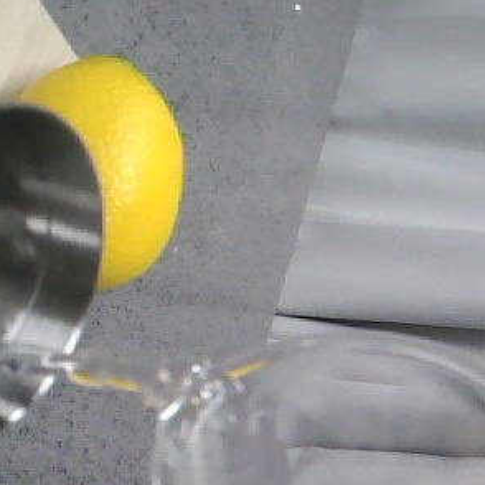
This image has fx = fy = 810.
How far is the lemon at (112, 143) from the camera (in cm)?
27.6
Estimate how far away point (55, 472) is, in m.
0.395
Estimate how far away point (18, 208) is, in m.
0.115
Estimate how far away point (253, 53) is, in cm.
55.9
